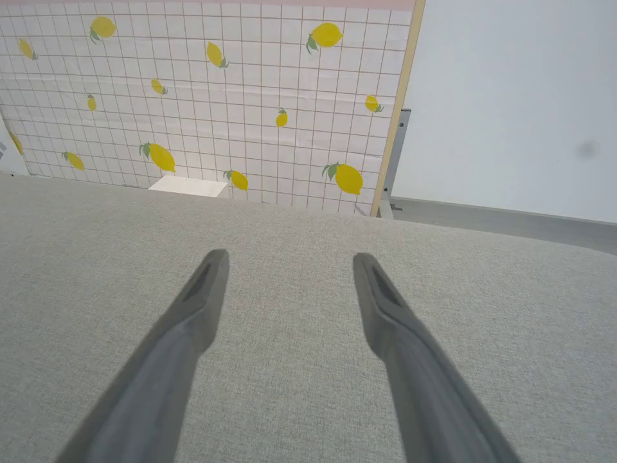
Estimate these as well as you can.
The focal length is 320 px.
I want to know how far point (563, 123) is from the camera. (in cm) approximately 86.3 cm
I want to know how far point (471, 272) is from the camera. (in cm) approximately 33.7 cm
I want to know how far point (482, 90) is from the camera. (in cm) approximately 84.3 cm
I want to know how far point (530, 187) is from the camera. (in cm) approximately 96.9 cm
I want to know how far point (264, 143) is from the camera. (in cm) approximately 82.3 cm
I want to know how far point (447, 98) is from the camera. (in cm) approximately 86.3 cm
